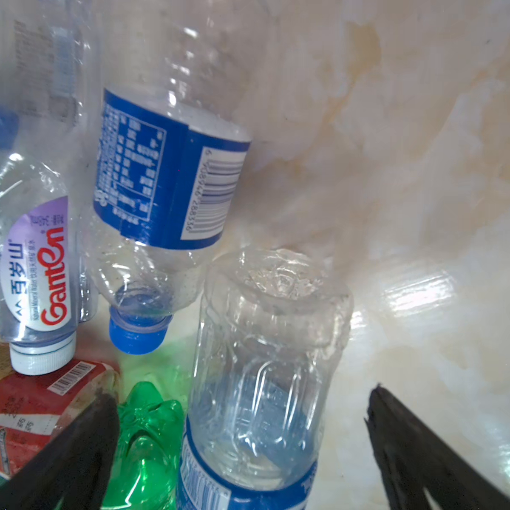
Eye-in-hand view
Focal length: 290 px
**If the image is read out row by row starting from the top, is the blue-capped bottle at (184,52) reached after the green bottle at (141,487)?**
no

**If the image is revealed gradually from the bottom up, which of the blue-capped bottle at (184,52) or the green bottle at (141,487) appears last?**
the blue-capped bottle

